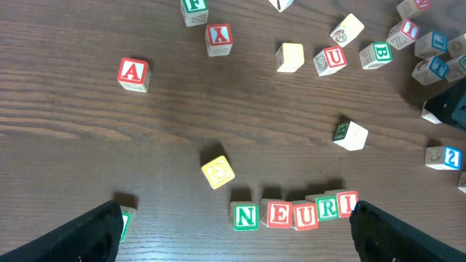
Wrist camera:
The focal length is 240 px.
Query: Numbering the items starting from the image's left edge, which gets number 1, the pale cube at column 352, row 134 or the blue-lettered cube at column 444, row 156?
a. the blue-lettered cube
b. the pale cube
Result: b
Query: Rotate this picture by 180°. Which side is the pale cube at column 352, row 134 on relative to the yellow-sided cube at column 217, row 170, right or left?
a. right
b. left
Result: b
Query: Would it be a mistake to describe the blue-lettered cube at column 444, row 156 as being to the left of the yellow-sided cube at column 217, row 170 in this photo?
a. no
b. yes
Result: b
